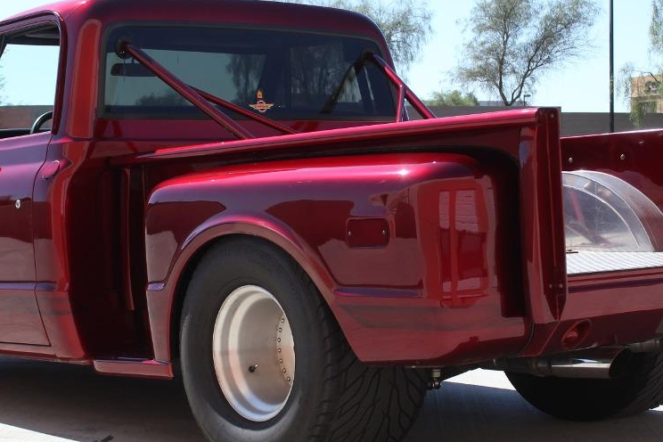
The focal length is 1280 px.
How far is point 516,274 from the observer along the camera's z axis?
13.6 ft

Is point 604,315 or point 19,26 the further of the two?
point 19,26

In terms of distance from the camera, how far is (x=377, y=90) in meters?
6.57

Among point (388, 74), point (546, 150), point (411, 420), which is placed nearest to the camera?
point (546, 150)

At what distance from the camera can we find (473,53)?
185 feet

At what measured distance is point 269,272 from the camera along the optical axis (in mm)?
4557

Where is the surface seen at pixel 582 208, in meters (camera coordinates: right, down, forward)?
(1.06, -0.05, 5.40)

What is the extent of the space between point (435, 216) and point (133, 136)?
6.79ft

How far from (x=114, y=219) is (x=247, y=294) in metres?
1.03

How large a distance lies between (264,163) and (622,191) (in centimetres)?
164

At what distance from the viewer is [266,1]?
20.8ft

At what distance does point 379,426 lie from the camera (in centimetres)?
460

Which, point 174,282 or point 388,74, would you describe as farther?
point 388,74

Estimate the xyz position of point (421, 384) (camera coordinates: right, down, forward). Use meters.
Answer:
(0.33, 0.60, 4.66)

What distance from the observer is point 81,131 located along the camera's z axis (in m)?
5.59

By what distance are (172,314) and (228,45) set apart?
5.38 feet

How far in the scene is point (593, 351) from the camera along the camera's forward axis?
4815mm

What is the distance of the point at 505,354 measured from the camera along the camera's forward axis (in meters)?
4.26

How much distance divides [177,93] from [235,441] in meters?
1.81

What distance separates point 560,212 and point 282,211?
1.00 metres

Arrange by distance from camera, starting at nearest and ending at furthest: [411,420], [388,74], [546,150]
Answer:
1. [546,150]
2. [411,420]
3. [388,74]

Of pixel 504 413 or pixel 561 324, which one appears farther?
pixel 504 413

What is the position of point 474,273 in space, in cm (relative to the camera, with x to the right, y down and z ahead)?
(45, 17, 406)
